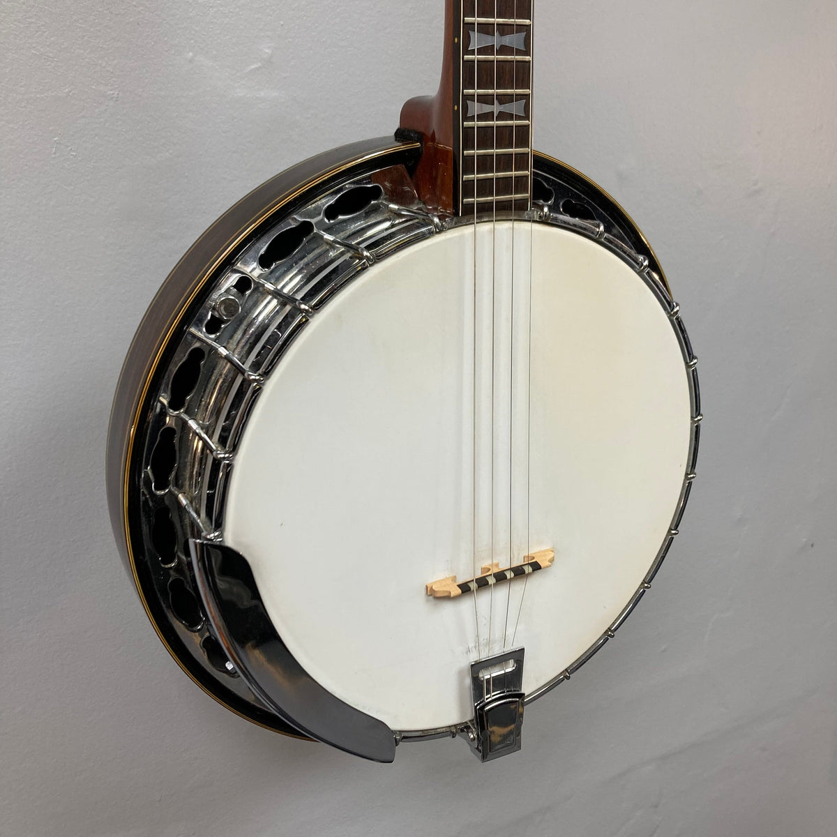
The 3D distance between the fret located at <499, 58> and the white banjo head located at <436, 439> comes to 20.6 centimetres.
The fret wire located at <499, 21> lies at roughly 64.6 centimetres from the camera.
Along the camera's viewing axis, the banjo bridge is 73.5 centimetres out.
From the lens, the white banjo head is about 69.9 centimetres away.
In this image, the depth of pixel <598, 372> is roughly 73.8 centimetres.
The camera's distance to the string anchor comes out to 75.3 centimetres.
The distance from the camera to the flange hole located at <185, 379> is 67.7 centimetres.
